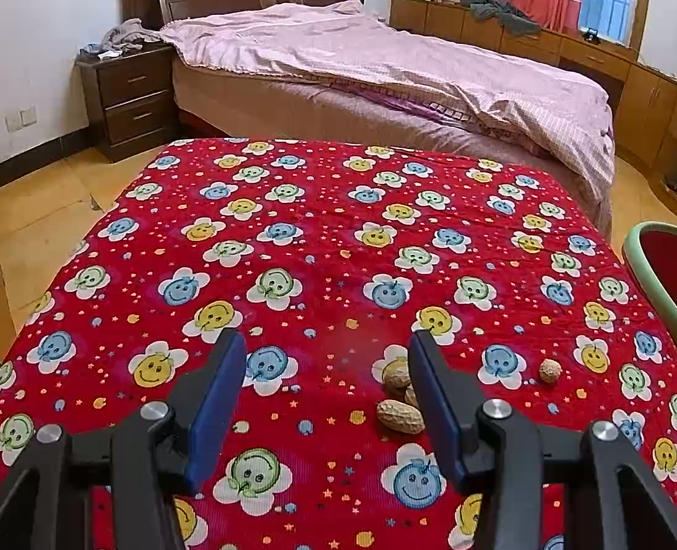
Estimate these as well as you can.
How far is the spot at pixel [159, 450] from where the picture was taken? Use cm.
6.8
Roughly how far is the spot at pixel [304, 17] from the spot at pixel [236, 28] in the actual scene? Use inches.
20.7
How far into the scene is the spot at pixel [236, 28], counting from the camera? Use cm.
163.2
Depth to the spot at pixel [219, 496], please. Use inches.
6.7
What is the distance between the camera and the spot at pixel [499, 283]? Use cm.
30.8
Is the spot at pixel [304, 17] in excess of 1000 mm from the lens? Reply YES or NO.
YES
